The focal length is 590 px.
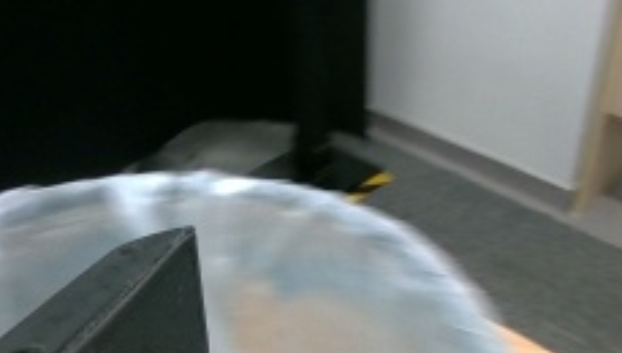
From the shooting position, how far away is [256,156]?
6.496 feet

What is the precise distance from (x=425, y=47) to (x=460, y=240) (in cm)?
62.7

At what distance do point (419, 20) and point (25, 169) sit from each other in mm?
1148

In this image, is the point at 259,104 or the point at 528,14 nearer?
the point at 528,14

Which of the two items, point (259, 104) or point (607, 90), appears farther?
point (259, 104)

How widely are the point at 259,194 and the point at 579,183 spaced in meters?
1.525

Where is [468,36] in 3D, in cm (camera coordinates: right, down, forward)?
(45.5, -40.2, 167.3)

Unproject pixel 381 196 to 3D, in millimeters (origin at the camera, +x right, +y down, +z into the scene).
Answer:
(217, 62, 1768)

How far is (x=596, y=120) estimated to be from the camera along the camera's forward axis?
1457mm

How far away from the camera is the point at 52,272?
27.7 centimetres

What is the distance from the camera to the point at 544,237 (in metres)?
1.530

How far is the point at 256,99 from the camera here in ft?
6.773

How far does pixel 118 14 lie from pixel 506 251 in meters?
1.186

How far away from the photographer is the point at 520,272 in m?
1.428

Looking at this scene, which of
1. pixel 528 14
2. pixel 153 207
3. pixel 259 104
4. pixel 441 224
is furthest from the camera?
pixel 259 104

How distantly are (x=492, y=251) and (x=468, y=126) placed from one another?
1.517 ft

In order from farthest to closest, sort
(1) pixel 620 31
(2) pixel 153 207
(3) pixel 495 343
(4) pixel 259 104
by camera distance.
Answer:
(4) pixel 259 104 → (1) pixel 620 31 → (2) pixel 153 207 → (3) pixel 495 343

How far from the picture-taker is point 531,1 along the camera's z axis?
1475 mm

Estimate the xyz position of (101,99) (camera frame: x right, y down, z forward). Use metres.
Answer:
(-0.547, -0.203, 1.714)

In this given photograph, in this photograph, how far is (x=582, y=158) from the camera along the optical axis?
5.035ft

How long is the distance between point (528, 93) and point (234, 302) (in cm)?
147.9

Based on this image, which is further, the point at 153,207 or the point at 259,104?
the point at 259,104

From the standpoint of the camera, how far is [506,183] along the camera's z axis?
1.752 meters
